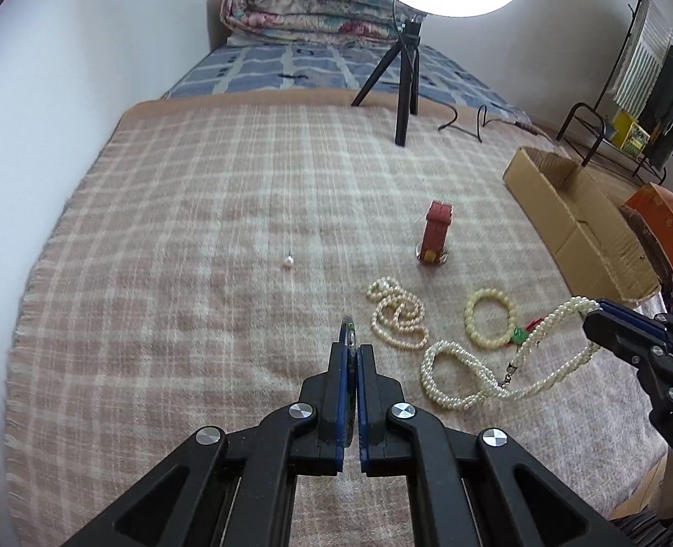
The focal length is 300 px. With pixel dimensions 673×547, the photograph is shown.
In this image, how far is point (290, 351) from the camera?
0.687 feet

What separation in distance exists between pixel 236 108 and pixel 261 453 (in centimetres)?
50.2

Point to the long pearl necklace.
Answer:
(487,376)

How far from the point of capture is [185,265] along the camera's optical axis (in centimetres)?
23.9

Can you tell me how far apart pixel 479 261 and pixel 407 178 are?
13.9 centimetres

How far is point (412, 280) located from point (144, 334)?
0.23m

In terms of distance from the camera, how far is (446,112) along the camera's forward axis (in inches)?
19.99

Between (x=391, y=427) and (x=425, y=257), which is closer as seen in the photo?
(x=391, y=427)

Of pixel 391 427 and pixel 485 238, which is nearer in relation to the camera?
pixel 391 427

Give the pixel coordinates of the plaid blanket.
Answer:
(204,242)

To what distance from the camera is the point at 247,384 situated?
19.2cm

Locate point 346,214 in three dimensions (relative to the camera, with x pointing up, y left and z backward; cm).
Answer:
(6.0, -1.0, -29.6)

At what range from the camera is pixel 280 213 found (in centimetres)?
28.7

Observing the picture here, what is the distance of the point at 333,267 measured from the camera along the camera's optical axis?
0.841ft

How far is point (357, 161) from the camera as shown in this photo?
356 mm

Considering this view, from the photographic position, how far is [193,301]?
8.73 inches

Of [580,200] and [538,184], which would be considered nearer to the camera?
[538,184]

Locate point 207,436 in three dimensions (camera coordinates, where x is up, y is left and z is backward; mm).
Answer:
(-44, 36, -67)

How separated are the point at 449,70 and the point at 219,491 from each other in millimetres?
1248
